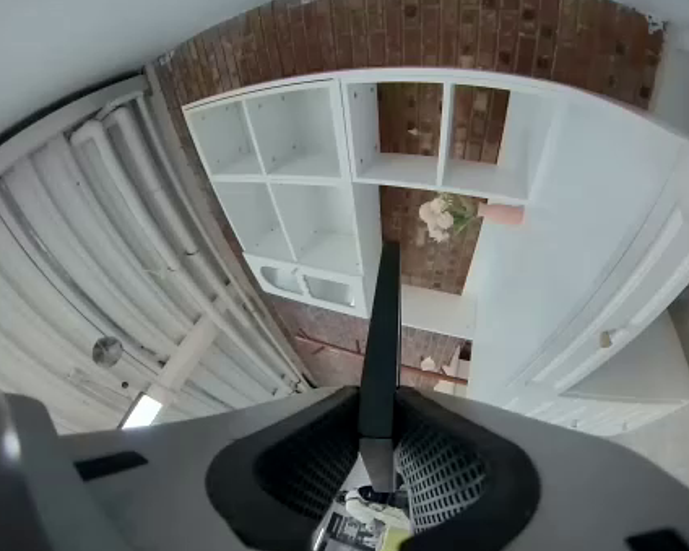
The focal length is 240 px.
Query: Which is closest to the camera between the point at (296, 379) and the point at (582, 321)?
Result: point at (582, 321)
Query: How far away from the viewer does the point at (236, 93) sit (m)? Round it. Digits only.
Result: 0.63
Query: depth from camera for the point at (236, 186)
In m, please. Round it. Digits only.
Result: 1.07
